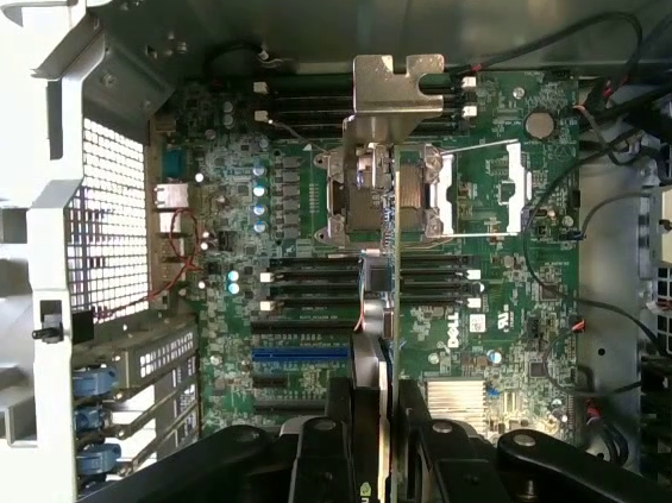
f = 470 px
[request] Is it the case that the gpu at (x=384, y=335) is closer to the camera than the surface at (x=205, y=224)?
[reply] yes
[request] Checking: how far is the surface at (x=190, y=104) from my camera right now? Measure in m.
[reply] The depth is 0.35 meters.
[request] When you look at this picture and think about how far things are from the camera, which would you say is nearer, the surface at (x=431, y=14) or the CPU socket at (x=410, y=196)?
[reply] The surface at (x=431, y=14), by the look of it.
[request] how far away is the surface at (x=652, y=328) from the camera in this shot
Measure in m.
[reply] About 0.34 meters.
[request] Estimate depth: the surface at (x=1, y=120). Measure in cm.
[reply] Roughly 38 centimeters.
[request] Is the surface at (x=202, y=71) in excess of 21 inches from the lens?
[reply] no
